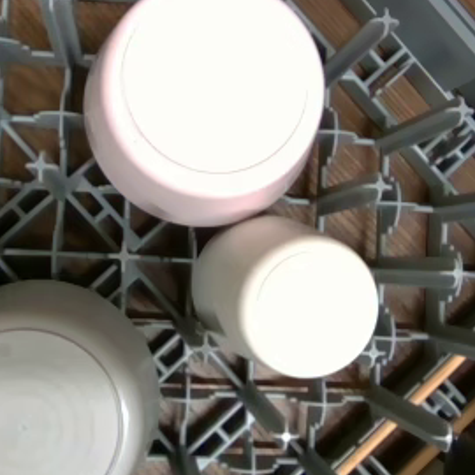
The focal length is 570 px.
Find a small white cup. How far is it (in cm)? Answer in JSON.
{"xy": [284, 285], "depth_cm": 22.3}
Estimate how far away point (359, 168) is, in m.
0.34
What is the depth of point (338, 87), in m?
0.34
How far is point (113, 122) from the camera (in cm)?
24.5
